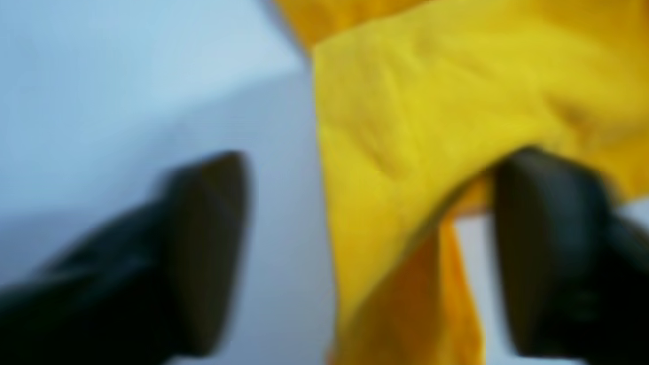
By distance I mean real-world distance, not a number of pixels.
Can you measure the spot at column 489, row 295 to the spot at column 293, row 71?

~116 millimeters

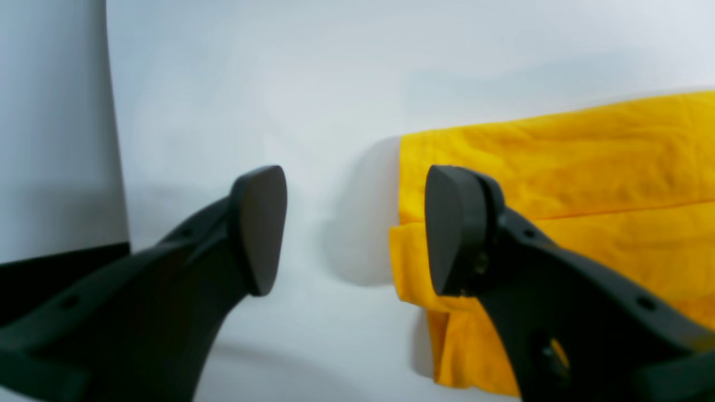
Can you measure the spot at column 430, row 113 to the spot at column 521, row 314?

~149 millimeters

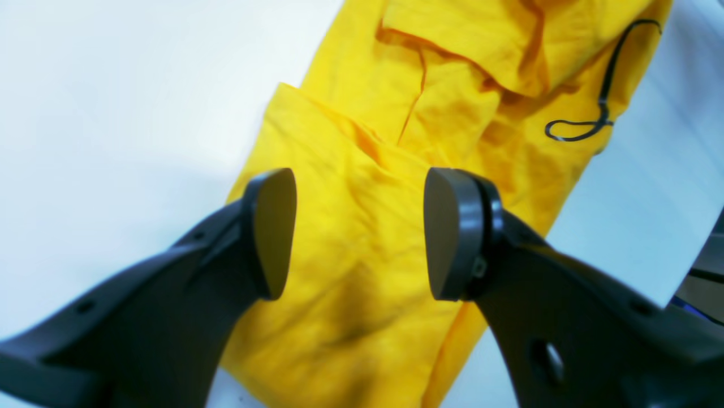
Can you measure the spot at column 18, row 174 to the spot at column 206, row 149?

~167 millimeters

